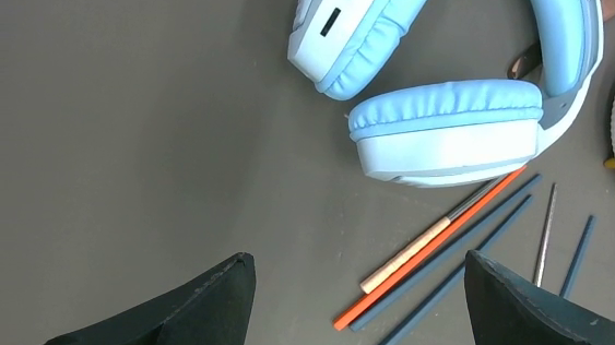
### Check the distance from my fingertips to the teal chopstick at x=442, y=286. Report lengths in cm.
~18 cm.

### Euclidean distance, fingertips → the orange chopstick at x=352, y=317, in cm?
~16 cm.

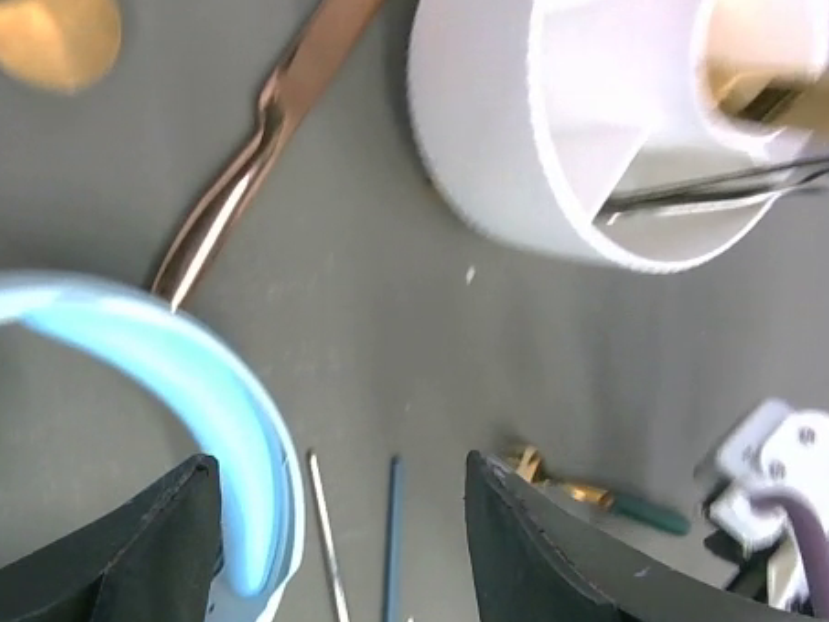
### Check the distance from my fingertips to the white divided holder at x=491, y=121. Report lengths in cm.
~15 cm.

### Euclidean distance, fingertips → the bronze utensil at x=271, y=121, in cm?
~18 cm.

